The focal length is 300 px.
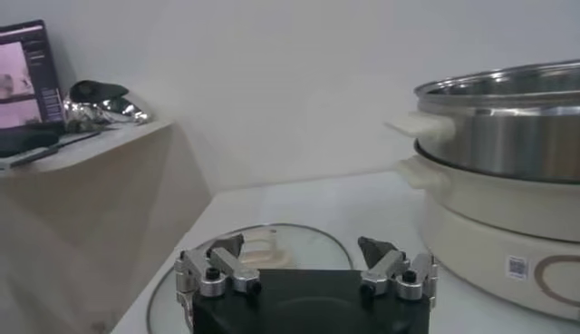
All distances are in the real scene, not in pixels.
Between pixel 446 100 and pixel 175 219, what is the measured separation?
744mm

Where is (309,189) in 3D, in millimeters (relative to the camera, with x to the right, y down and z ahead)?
(46, 41, 707)

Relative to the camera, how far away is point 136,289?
908 mm

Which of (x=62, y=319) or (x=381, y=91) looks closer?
(x=381, y=91)

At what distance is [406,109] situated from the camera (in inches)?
27.20

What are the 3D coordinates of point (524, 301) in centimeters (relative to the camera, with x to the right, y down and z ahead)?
(22.4, 12.4, 28.3)

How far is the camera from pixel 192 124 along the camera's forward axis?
75.0 cm

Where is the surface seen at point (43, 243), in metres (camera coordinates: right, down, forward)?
(-0.745, 0.216, 0.893)

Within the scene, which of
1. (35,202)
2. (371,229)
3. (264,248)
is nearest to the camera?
(264,248)

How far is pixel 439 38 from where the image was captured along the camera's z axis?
640mm

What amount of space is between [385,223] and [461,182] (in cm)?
22.3

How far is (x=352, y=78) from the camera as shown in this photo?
0.68 meters

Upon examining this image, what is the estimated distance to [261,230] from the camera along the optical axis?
1.803 feet

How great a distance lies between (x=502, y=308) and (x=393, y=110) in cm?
48.3

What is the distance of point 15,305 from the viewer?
96.4 centimetres

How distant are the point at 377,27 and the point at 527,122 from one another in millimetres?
491

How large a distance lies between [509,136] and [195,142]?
0.67 m

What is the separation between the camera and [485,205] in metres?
0.28

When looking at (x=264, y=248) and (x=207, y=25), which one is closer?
(x=264, y=248)

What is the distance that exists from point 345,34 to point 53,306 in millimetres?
1185

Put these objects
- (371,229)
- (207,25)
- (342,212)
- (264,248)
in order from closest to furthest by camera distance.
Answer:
(264,248)
(371,229)
(342,212)
(207,25)

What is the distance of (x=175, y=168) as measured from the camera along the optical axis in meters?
0.79

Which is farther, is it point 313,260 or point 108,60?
point 108,60
